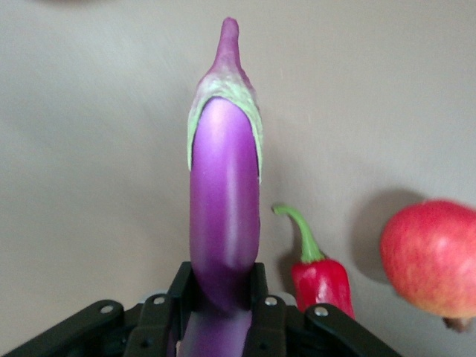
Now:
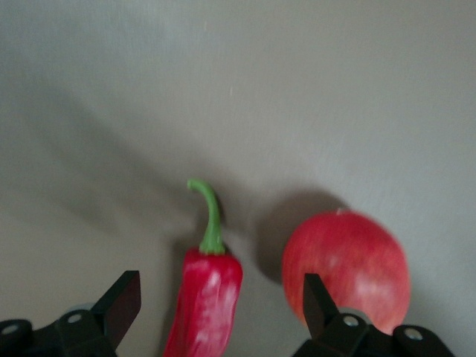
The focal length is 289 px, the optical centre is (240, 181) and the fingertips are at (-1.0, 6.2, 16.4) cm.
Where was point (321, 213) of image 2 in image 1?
[409, 205]
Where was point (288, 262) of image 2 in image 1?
[390, 250]
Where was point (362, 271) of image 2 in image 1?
[466, 242]
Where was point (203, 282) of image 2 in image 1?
[315, 284]
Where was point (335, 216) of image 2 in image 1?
[423, 204]
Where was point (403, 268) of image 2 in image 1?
out of view
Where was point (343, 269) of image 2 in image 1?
[447, 243]
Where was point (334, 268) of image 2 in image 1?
[437, 244]
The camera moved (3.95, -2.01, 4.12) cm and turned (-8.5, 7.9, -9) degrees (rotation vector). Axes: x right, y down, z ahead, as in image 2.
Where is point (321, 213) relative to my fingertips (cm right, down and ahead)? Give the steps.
Same point in image 1: (409, 205)
Lens distortion: small
Without the rotation = (409, 205) rotated by (8.5, -7.9, 9) degrees = (356, 183)
Disparity in x = 356 − 321 = 35 px
Pixels from centre = 356 − 240 = 116 px
Depth = (focal length × move right − pixels from centre × move ahead) / disparity = (289 × 3.95 − 116 × 4.12) / 35 = (1141.55 − 477.92) / 35 = 663.63 / 35 = 19.0 cm
Right of the camera = (x − centre x) × depth / focal length = (321 − 240) × 19.0 / 289 = 5.3 cm
Down from the camera = (y − centre y) × depth / focal length = (213 − 181) × 19.0 / 289 = 2.1 cm
From the fingertips = (right, down, depth) − fingertips = (5.3, 2.1, 19.0) − (-1.0, 6.2, 16.4) = (6.3, -4.1, 2.6) cm
Is that point where the fingertips would close? no
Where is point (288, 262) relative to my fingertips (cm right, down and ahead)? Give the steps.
Same point in image 1: (390, 250)
Lens distortion: small
Without the rotation = (390, 250) rotated by (8.5, -7.9, 9) degrees = (331, 221)
Disparity in x = 331 − 288 = 43 px
Pixels from centre = 331 − 240 = 91 px
Depth = (focal length × move right − pixels from centre × move ahead) / disparity = (289 × 3.95 − 91 × 4.12) / 43 = (1141.55 − 374.92) / 43 = 766.63 / 43 = 17.8 cm
Right of the camera = (x − centre x) × depth / focal length = (288 − 240) × 17.8 / 289 = 3.0 cm
Down from the camera = (y − centre y) × depth / focal length = (262 − 181) × 17.8 / 289 = 5.0 cm
From the fingertips = (right, down, depth) − fingertips = (3.0, 5.0, 17.8) − (-1.0, 6.2, 16.4) = (4.0, -1.2, 1.4) cm
Is that point where the fingertips would close? maybe
